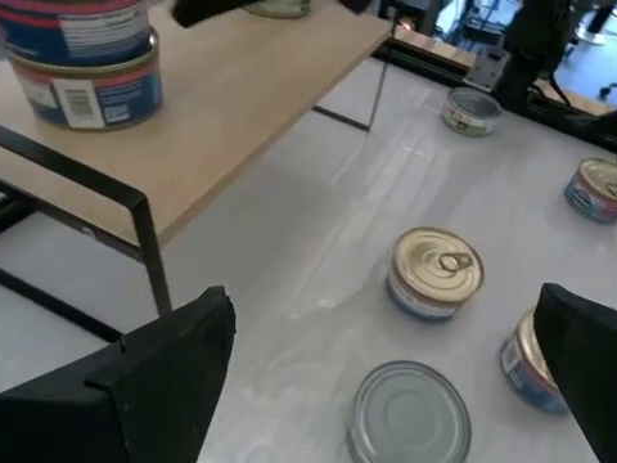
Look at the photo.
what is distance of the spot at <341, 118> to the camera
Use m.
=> Its depth is about 0.605 m.
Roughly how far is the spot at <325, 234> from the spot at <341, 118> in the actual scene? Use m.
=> They're about 0.230 m apart.
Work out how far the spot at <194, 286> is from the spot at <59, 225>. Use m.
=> About 0.149 m.
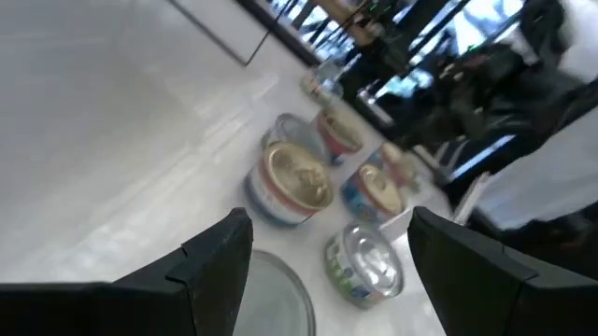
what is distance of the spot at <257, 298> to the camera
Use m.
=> Its depth is about 0.200 m.
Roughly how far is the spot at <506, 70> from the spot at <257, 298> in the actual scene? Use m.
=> They're about 0.440 m apart.
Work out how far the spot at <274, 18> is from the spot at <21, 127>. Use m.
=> About 0.605 m.
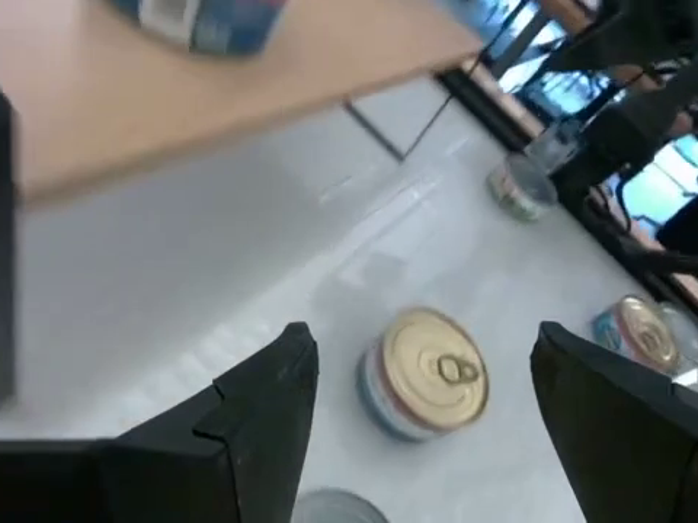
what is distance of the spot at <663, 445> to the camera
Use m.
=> Its depth is about 0.059 m.
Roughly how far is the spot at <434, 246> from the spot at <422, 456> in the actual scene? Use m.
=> They're about 0.212 m apart.
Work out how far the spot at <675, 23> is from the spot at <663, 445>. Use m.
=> About 0.369 m.
